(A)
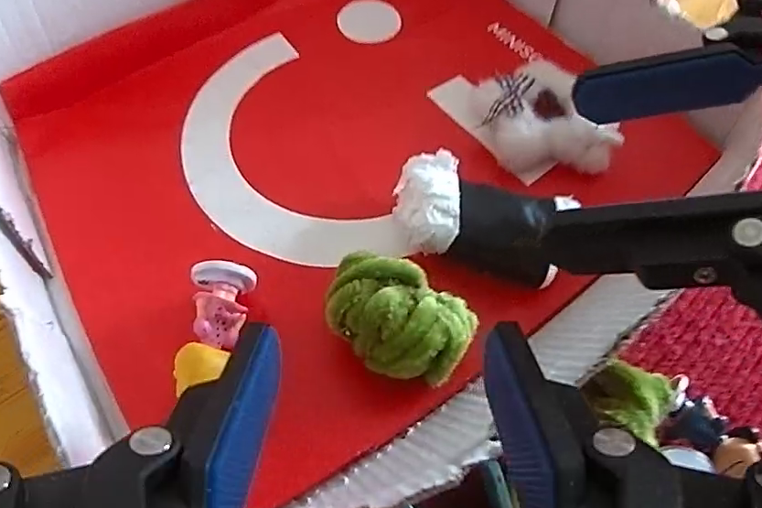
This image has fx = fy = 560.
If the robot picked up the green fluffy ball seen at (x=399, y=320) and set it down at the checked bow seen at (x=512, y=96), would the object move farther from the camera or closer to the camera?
Farther
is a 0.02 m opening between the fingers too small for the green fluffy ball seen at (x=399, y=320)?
Yes
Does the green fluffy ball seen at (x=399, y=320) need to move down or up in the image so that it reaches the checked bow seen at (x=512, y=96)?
Up
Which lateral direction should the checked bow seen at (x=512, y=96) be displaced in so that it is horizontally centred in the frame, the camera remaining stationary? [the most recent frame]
Left
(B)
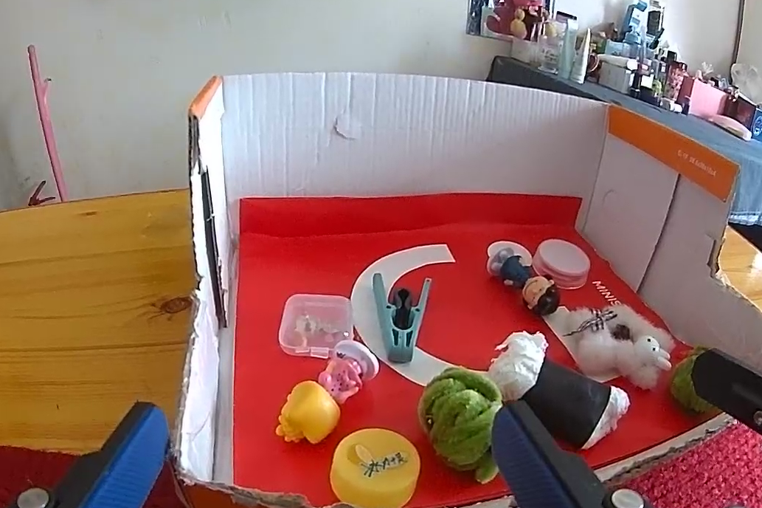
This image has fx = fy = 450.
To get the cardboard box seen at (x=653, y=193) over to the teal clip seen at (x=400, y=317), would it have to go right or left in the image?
Left
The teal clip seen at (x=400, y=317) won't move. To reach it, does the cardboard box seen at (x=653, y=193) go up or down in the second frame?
Down
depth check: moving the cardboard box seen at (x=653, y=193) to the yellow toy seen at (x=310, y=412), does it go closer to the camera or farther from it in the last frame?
Closer
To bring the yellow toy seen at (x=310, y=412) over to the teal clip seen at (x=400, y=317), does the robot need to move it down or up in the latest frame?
Up
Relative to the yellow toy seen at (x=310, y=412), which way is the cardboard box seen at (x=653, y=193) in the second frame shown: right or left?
Right
